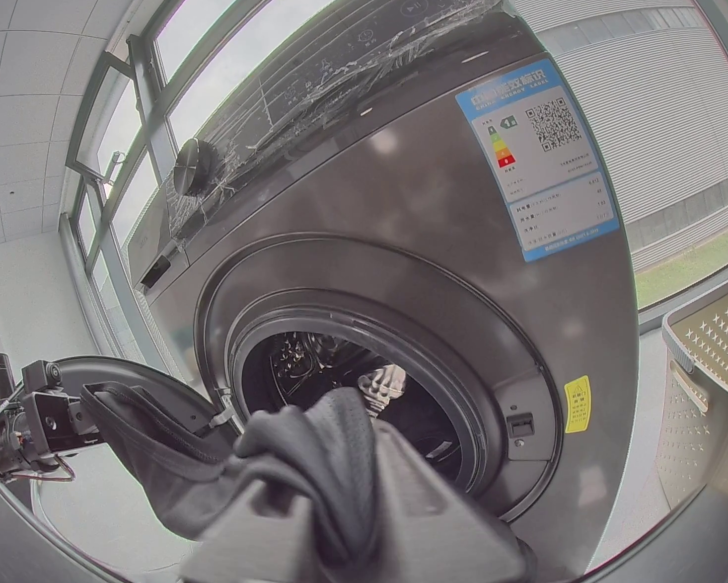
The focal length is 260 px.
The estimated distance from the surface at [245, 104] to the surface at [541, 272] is 25.8 centimetres.
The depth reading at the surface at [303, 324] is 22.7 centimetres.
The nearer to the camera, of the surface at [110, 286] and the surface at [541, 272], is the surface at [541, 272].
